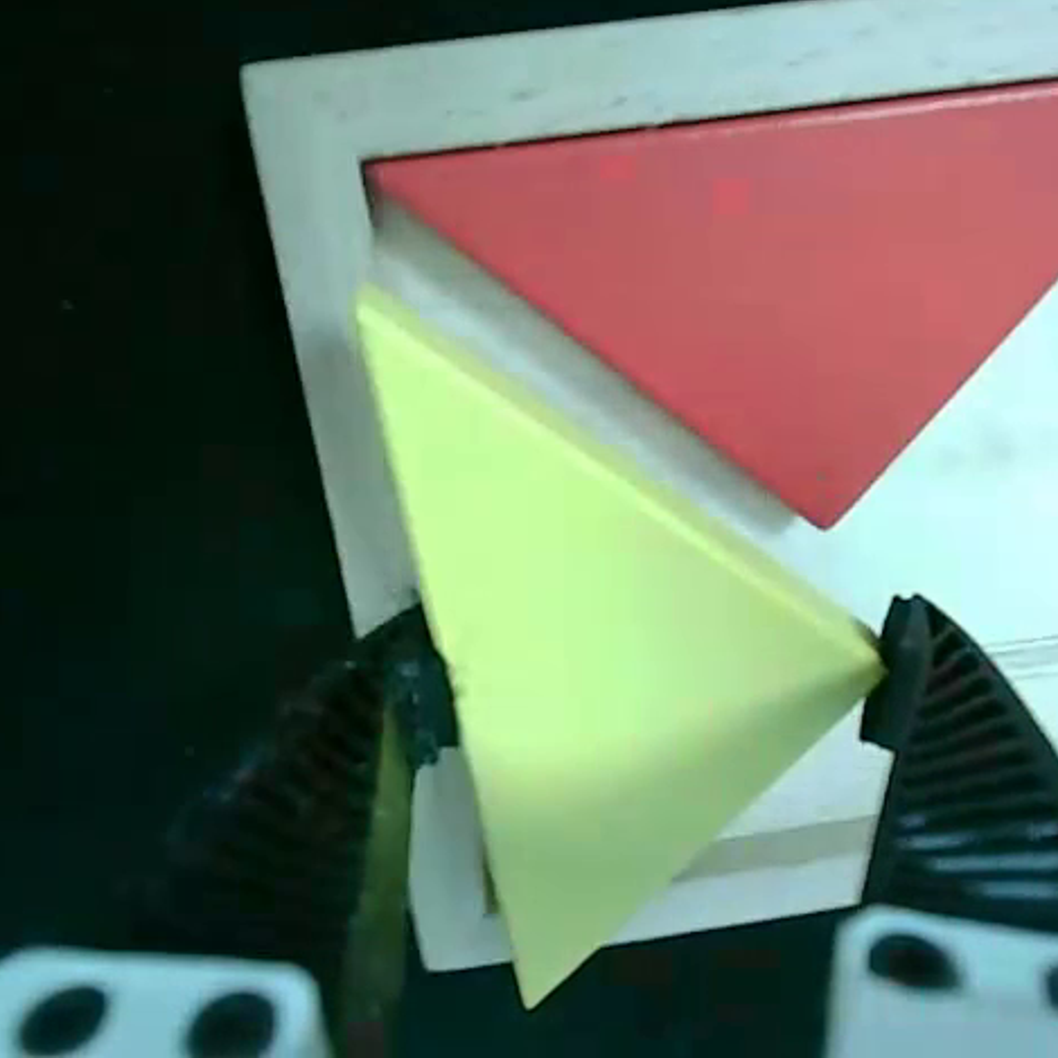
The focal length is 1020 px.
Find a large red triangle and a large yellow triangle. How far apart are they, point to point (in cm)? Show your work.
Large red triangle: at (826, 292), depth ≈ 12.6 cm
Large yellow triangle: at (578, 698), depth ≈ 11.5 cm
Offset across the image ≈ 5.7 cm
Depth offset = 12.6 - 11.5 = 1.1 cm
Distance = √(offset across the image² + depth offset²) = √(5.7² + 1.1²) = 5.8 cm
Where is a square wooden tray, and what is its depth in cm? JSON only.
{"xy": [307, 314], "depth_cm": 11.8}
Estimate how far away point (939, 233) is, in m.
0.125
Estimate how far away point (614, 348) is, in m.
0.125
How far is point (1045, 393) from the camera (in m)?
0.138
